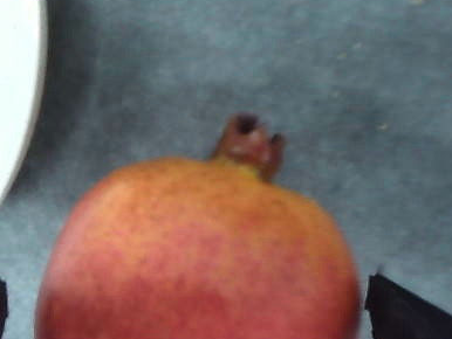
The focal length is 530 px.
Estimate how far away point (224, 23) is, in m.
0.158
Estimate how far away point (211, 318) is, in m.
0.094
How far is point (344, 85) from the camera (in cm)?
15.2
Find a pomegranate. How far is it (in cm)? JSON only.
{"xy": [201, 298], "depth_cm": 9.5}
